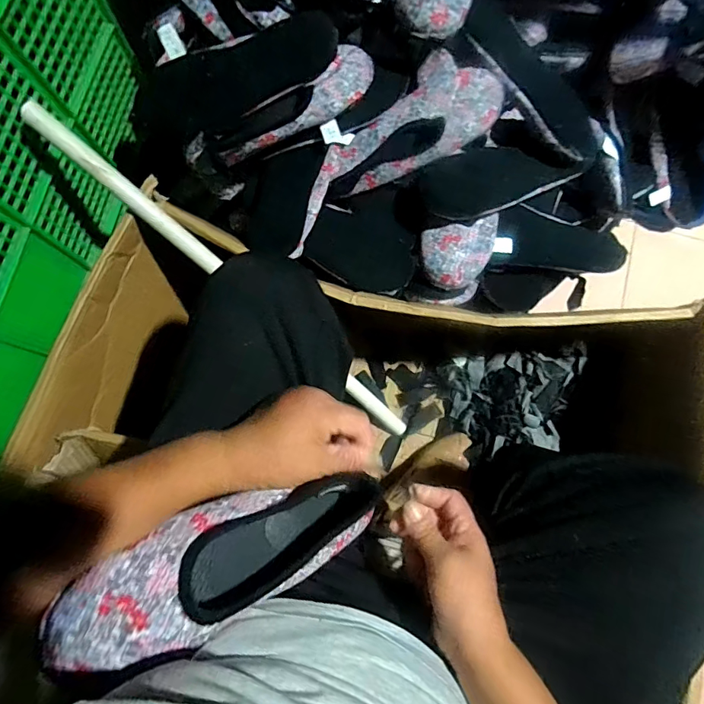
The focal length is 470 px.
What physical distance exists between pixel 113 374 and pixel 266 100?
416 millimetres

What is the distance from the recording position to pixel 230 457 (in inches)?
13.69

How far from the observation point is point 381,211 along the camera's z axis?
0.710m

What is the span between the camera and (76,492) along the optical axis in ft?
1.056

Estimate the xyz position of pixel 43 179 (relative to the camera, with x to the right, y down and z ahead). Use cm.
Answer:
(-38.3, -21.5, 57.3)

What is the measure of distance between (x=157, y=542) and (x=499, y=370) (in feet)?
1.923

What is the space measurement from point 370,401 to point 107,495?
0.484 m

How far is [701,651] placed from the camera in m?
0.397

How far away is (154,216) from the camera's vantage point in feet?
1.845

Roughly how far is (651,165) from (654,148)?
1.34 inches

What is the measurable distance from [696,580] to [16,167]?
32.19 inches

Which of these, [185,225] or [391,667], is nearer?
[391,667]

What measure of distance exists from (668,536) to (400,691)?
0.934ft

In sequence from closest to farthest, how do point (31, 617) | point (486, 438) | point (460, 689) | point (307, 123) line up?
point (31, 617) < point (460, 689) < point (307, 123) < point (486, 438)

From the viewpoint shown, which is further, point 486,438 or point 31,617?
point 486,438

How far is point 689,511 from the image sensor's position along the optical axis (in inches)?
17.07

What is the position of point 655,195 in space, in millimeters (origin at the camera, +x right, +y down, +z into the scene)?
(538, -278, 821)

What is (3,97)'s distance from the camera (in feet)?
1.640

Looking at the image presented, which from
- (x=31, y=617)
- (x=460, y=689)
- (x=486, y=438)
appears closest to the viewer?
(x=31, y=617)

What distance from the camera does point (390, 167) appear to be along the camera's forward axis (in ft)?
2.023

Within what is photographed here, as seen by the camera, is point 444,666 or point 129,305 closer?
point 444,666

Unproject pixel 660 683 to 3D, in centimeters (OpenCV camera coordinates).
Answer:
(25.9, 27.8, 39.7)

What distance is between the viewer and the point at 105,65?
2.110 feet
